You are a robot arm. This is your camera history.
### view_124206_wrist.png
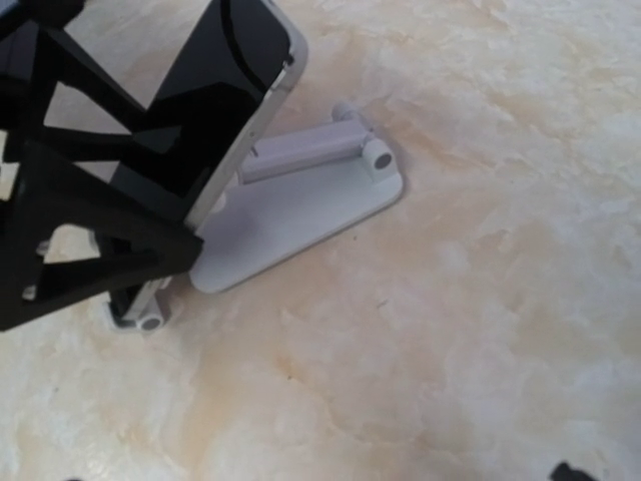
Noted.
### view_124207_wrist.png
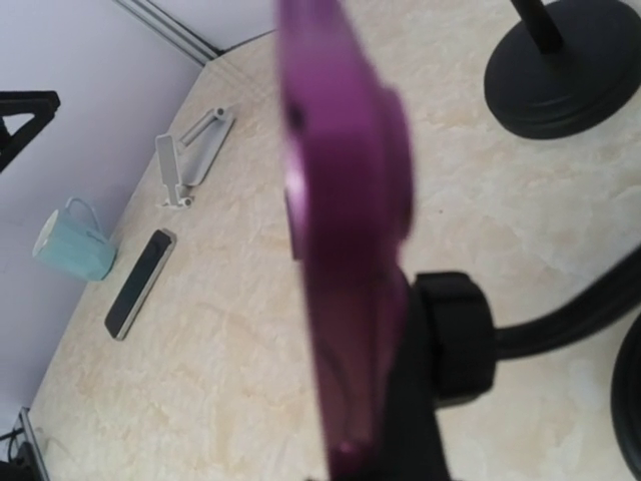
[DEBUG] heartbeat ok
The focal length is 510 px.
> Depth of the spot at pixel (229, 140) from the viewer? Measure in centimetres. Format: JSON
{"answer_cm": 64.8}
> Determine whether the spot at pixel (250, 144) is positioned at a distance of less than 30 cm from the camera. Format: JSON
{"answer": false}
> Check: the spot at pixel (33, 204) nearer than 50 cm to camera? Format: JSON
{"answer": false}
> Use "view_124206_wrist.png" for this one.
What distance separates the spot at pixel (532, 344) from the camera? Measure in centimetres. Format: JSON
{"answer_cm": 18.9}
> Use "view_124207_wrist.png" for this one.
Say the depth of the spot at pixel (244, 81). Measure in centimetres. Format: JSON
{"answer_cm": 72.1}
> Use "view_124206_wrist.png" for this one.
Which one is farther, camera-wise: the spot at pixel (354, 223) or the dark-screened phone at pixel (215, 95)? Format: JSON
{"answer": "spot at pixel (354, 223)"}
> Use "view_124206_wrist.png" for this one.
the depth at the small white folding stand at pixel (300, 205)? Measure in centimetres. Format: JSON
{"answer_cm": 25.3}
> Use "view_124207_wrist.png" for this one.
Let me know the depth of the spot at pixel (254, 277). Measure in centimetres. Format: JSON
{"answer_cm": 45.3}
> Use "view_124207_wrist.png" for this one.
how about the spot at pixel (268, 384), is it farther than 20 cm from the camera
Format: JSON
{"answer": true}
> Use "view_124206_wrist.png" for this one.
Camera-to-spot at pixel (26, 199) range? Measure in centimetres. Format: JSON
{"answer_cm": 12.5}
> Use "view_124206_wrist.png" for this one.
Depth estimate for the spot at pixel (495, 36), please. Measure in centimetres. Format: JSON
{"answer_cm": 29.5}
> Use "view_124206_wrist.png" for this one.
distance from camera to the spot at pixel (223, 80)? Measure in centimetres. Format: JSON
{"answer_cm": 17.6}
